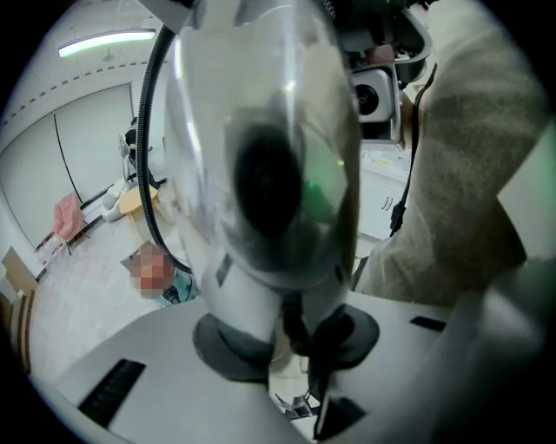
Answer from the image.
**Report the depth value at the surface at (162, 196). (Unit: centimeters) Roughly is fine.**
198 centimeters

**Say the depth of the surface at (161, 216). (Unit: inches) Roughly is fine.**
60 inches

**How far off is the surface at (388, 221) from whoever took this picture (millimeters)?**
969 millimeters

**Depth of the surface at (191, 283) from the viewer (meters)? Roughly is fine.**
0.79 meters

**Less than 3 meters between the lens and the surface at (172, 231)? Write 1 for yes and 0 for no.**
1

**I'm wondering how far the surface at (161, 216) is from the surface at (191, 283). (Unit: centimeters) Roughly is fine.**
143 centimeters

